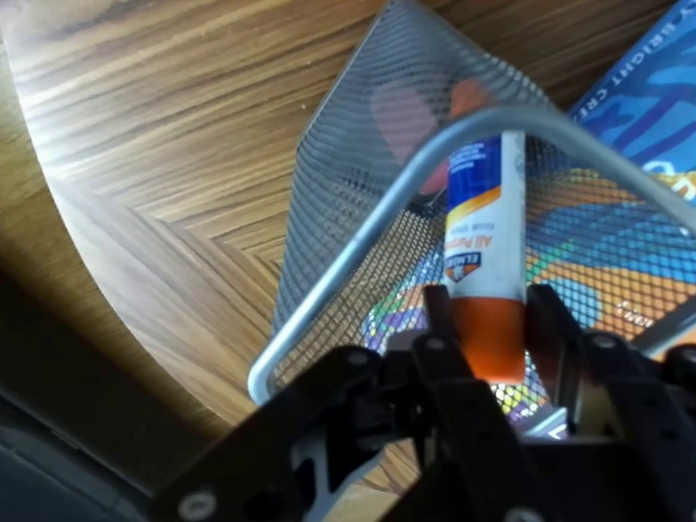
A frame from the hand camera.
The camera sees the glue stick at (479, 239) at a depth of 16.4 centimetres.
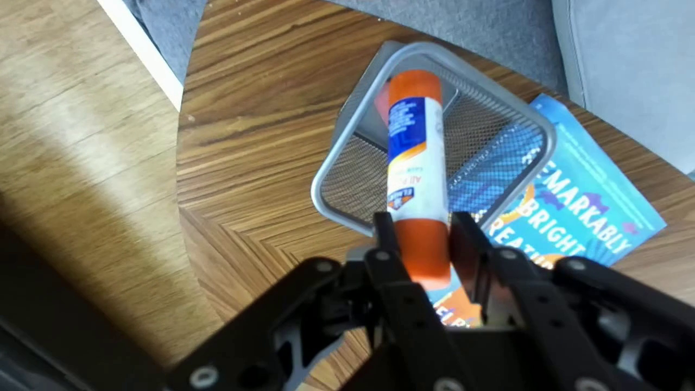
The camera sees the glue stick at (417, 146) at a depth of 18.5 centimetres.
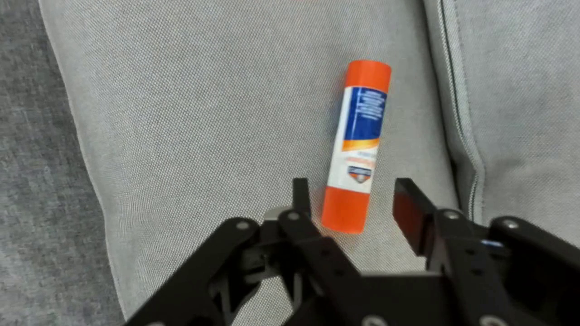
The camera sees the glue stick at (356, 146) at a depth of 19.6 centimetres.
